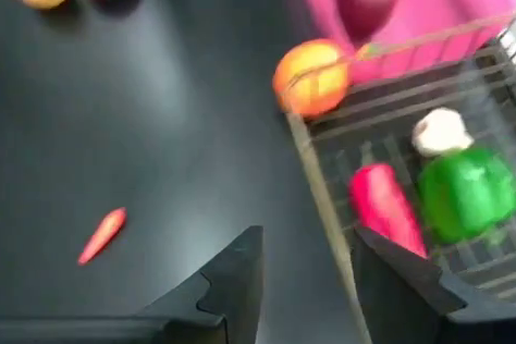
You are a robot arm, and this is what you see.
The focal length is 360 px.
[request] Fingertips: closer than 30 centimeters to the green pepper? (yes/no)
[reply] Yes
[request] Does reaching the garlic mean moving the hand left or right?
[reply] right
[request] How far ahead of your fingertips is the garlic, counting only the way the gripper faces (centimeters)? Just the number.
[reply] 24.6
